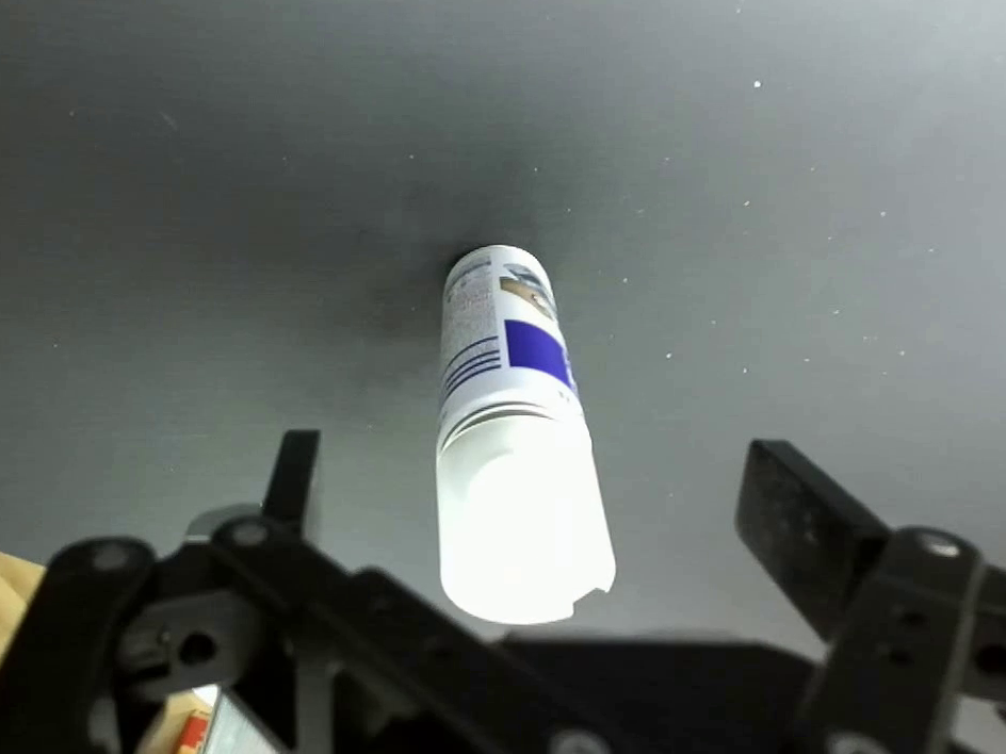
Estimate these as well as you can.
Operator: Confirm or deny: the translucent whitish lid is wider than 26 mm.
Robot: Yes.
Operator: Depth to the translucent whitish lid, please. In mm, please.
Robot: 278 mm.
